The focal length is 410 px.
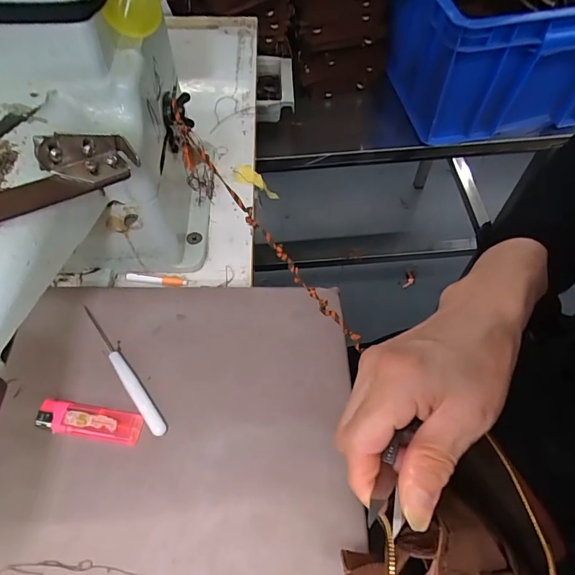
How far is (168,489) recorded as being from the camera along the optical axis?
30.0 cm

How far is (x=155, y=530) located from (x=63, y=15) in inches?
13.31

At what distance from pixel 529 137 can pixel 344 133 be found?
0.353 meters

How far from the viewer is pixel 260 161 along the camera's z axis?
0.734 m

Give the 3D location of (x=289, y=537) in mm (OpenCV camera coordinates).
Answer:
(1, 173, 285)

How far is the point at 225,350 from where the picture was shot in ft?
1.168

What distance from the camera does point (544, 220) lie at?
0.403 meters

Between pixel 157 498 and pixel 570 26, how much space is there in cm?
76.9

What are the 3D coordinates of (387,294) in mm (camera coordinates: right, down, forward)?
(326, 23, 1337)

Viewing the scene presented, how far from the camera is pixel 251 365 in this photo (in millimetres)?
350

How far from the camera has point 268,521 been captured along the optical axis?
0.954 feet

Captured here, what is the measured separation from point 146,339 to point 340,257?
0.730m

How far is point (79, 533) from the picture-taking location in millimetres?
284

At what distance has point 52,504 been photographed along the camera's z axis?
0.962ft

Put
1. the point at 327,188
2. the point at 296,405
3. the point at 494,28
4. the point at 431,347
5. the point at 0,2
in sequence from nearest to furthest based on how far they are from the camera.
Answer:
1. the point at 431,347
2. the point at 0,2
3. the point at 296,405
4. the point at 494,28
5. the point at 327,188

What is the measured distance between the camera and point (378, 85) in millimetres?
875

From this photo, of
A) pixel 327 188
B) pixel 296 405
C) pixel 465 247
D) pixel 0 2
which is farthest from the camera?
pixel 327 188

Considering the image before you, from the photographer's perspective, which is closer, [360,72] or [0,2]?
[0,2]

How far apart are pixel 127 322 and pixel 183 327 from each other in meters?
0.050

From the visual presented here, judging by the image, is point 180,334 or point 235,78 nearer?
point 180,334

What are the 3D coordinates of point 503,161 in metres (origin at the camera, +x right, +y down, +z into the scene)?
(0.420, -0.246, 0.799)

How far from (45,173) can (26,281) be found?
6.4cm

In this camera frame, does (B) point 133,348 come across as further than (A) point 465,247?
No
